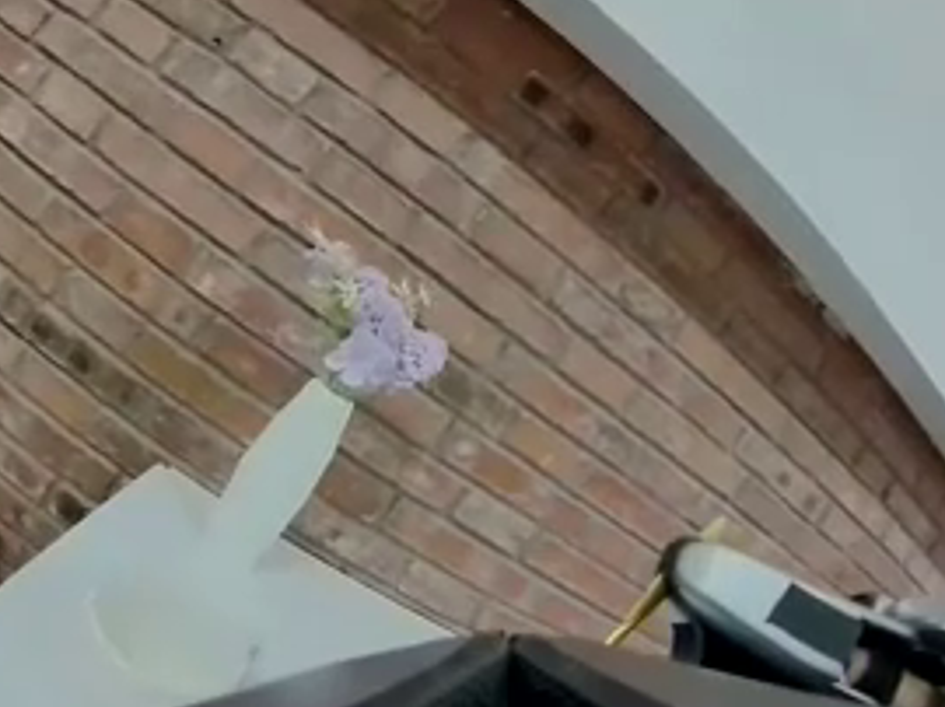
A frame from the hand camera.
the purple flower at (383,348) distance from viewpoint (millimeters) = 442
